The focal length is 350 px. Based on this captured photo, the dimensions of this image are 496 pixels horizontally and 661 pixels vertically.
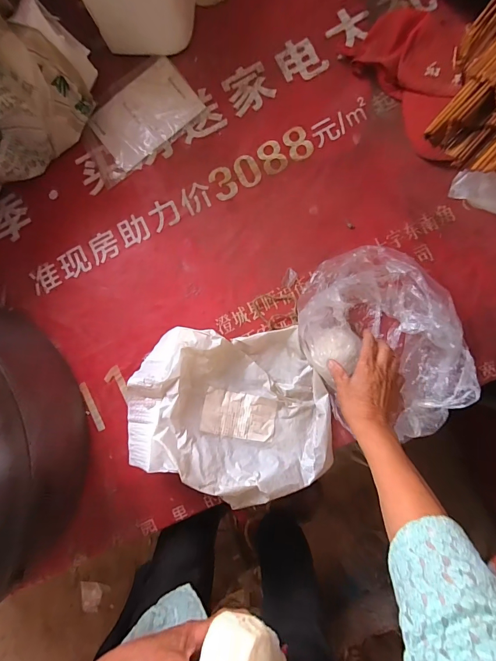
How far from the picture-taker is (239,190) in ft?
2.070

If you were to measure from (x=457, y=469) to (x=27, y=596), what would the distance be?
132.5cm

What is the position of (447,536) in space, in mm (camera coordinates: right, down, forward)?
(189, 195, 331)

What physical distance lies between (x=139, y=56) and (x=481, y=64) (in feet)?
1.876

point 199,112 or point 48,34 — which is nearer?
point 48,34

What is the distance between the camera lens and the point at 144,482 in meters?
0.632

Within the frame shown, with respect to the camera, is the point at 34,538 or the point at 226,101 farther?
the point at 226,101

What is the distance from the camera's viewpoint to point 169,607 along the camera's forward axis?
1.582 ft

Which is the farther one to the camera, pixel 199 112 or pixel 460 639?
pixel 199 112

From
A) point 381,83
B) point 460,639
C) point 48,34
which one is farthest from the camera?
point 381,83

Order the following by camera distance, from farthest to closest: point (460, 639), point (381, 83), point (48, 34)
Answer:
1. point (381, 83)
2. point (48, 34)
3. point (460, 639)

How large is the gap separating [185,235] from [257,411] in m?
0.340

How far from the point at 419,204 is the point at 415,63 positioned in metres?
0.225

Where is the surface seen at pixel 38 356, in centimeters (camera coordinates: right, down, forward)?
(-35.4, 4.5, 58.9)

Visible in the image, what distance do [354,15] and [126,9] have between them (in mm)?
388

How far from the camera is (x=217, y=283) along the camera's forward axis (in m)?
0.627

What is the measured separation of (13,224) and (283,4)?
63.5 centimetres

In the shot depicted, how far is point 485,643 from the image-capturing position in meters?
0.257

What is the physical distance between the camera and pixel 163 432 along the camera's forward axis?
0.538 metres

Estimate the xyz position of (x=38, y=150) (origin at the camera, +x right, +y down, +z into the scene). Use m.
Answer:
(-0.355, -0.305, 0.591)

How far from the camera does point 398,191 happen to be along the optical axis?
61.1 cm

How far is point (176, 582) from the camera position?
0.536m

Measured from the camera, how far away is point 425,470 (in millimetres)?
1092
